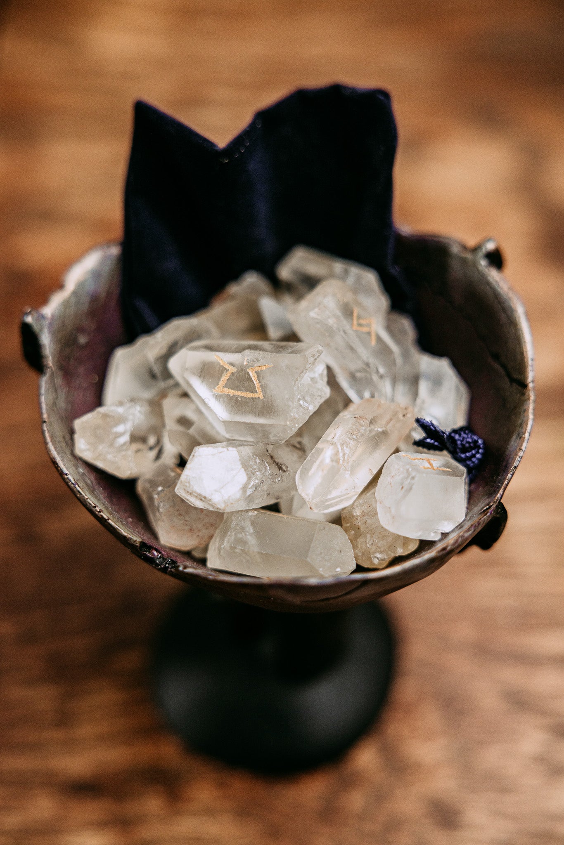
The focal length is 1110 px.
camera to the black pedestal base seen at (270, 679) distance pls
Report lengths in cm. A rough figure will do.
34 centimeters
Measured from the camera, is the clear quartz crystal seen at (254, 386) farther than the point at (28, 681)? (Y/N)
N
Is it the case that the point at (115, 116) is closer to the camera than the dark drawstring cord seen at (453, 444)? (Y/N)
N
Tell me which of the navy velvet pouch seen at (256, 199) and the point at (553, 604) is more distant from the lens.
The point at (553, 604)
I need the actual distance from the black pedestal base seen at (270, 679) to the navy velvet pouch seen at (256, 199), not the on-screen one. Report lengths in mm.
144 millimeters
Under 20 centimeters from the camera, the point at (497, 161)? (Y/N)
N
